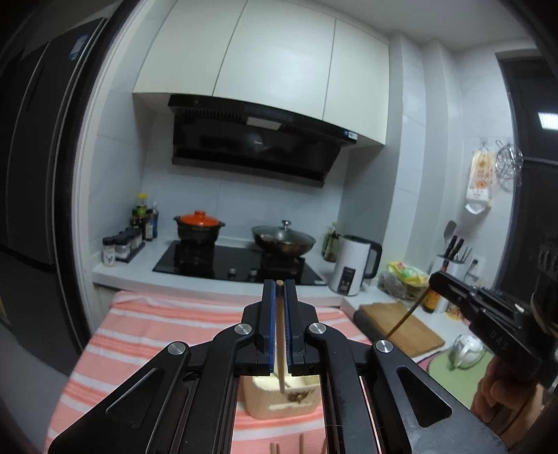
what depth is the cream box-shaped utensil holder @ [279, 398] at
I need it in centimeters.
30.4

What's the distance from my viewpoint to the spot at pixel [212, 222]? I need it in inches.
37.5

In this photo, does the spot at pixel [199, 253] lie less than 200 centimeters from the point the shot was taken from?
Yes

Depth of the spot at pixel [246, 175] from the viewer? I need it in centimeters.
122.1

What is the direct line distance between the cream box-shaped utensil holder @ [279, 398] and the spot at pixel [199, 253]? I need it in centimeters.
75.9

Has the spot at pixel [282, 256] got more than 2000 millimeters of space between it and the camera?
No

